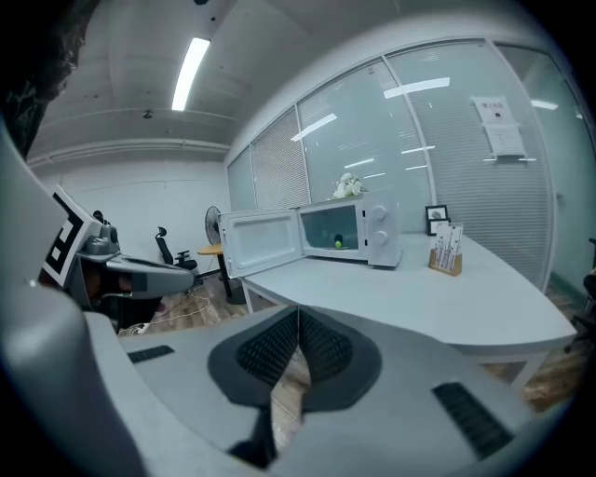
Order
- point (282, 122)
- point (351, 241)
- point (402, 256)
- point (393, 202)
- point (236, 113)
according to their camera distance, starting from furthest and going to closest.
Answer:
point (236, 113) → point (282, 122) → point (351, 241) → point (402, 256) → point (393, 202)

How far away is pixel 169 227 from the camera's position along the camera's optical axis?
2149 millimetres

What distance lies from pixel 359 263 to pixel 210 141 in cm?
355.4

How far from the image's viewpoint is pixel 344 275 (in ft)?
1.417

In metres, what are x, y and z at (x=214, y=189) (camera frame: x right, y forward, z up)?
(-1.792, 2.699, 1.027)

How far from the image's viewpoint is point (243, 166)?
2.270 meters

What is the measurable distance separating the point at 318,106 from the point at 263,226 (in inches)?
57.88

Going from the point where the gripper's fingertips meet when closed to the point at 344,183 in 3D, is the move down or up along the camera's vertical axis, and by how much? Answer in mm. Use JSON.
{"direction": "up", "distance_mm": 290}

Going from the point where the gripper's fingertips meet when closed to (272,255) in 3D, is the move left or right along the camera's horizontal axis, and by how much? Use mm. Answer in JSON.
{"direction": "left", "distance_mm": 103}

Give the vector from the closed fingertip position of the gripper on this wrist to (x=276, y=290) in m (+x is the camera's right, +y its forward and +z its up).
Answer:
(-0.056, 0.284, -0.101)

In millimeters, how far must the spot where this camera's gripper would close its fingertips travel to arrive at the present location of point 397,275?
392

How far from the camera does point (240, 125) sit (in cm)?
214.9

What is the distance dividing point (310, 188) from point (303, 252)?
93.5 cm

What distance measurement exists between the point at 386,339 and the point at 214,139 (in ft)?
12.353

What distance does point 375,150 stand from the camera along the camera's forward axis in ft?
3.032

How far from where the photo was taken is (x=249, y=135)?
6.589ft

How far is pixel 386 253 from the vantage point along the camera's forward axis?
0.398 meters

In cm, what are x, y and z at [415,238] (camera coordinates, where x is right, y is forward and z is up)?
(73.3, 72.4, -1.1)

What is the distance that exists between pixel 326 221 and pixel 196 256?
2802 millimetres

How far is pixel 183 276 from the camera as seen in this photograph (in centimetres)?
14.2

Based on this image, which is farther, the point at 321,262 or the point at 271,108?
the point at 271,108

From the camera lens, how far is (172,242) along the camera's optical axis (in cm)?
217.9

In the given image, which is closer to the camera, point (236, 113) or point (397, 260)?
point (397, 260)

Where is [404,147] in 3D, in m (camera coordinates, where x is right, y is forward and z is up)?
(0.782, 0.778, 0.655)

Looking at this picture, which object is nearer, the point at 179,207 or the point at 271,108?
the point at 271,108

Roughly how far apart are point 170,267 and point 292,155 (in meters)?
1.670

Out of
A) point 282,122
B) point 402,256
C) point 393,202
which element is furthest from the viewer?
point 282,122
